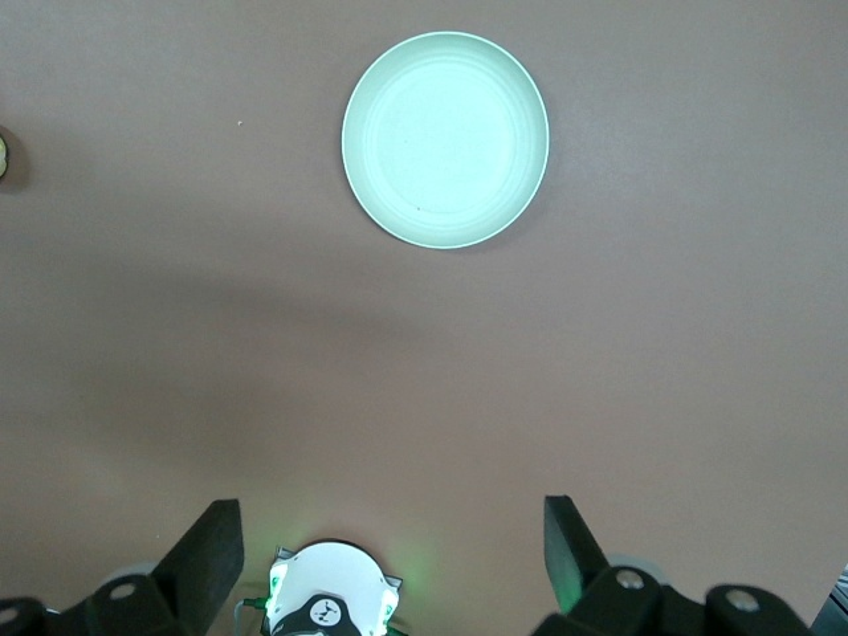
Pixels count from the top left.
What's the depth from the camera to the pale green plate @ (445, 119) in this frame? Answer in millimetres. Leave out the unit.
567
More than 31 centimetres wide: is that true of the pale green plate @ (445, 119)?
no
